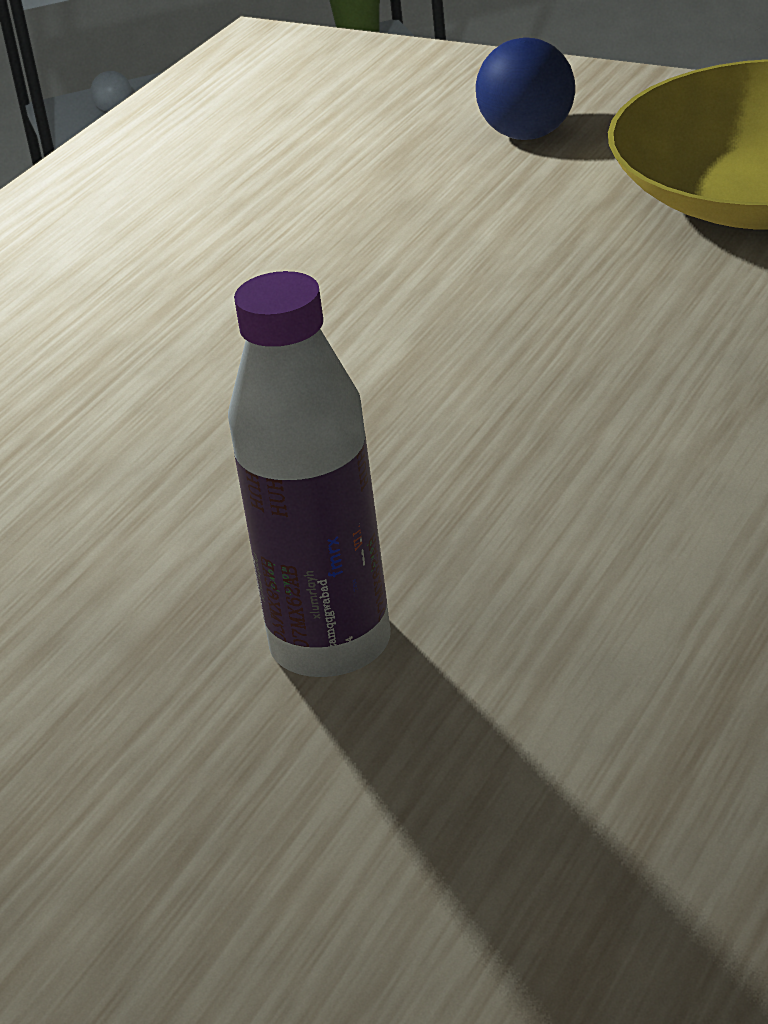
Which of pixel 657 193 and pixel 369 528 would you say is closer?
pixel 369 528

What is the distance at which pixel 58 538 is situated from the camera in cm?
84.7

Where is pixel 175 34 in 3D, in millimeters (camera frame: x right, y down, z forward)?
(-375, -858, 3503)

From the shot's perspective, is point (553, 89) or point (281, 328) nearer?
point (281, 328)

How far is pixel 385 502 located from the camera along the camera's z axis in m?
0.84

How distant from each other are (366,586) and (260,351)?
10.7 cm

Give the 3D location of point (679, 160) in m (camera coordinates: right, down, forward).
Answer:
(0.161, -0.191, 1.060)

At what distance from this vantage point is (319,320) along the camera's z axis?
683mm

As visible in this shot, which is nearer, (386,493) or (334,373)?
(334,373)

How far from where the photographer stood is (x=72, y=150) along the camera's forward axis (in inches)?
46.05

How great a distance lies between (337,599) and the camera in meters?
0.73

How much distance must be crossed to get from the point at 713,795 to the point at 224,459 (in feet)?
0.99

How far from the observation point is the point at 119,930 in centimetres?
65.9

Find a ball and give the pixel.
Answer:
(525, 88)

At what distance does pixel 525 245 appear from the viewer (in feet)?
3.34

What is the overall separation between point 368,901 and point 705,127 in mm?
573

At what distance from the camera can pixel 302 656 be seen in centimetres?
75.0

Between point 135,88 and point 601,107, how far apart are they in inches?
66.98
